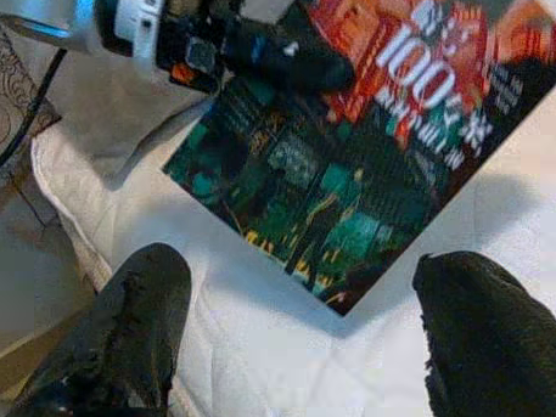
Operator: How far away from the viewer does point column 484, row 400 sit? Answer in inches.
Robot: 2.9 inches
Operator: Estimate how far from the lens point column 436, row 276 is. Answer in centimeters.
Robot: 9.4 centimeters
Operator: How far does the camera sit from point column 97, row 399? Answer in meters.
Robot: 0.060 meters
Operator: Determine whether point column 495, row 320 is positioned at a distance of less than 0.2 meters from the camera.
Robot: yes
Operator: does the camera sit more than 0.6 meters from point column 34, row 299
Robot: yes
